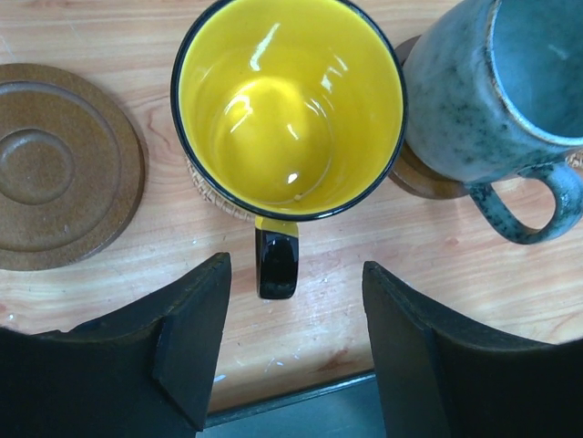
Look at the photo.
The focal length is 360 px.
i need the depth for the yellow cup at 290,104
About 19.8 centimetres.
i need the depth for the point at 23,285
About 19.4 centimetres.
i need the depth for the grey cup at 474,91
About 15.0 centimetres.
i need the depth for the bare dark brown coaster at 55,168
About 19.2 centimetres.
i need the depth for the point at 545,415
About 4.4 centimetres.
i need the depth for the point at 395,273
About 23.6 centimetres.
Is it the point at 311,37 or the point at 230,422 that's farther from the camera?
The point at 230,422.
